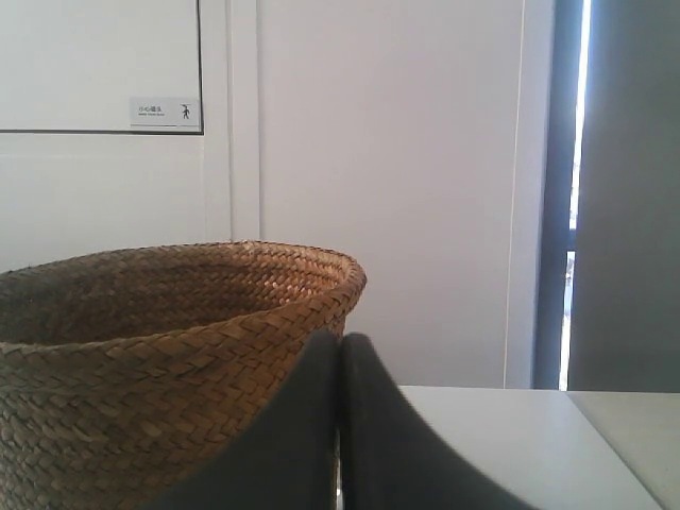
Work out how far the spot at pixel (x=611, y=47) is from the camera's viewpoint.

32.7 inches

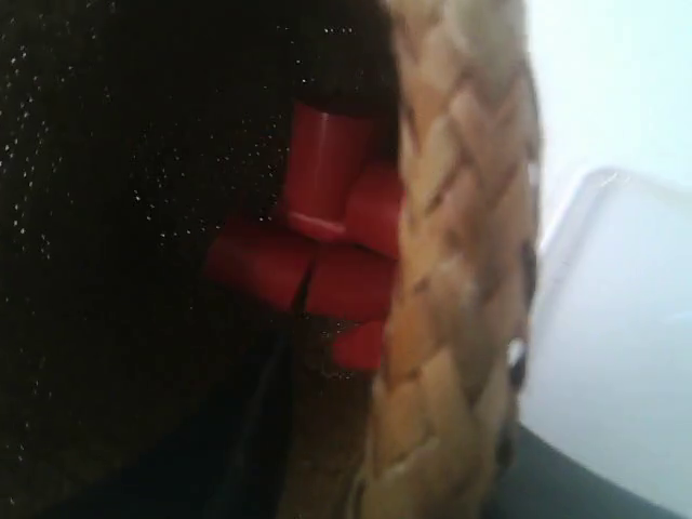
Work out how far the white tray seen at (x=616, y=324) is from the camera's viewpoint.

14.5 inches

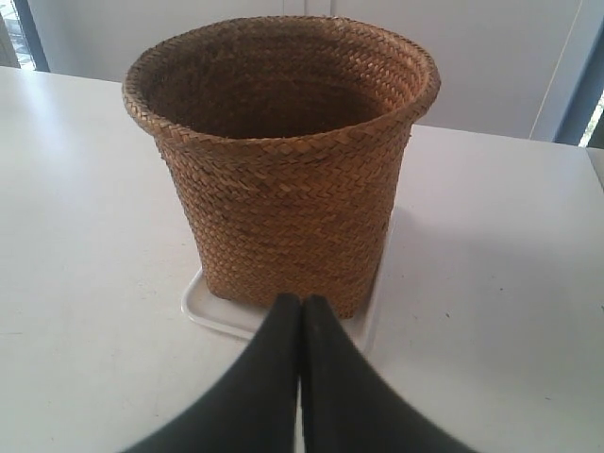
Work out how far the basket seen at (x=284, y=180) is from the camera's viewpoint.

13.2 inches

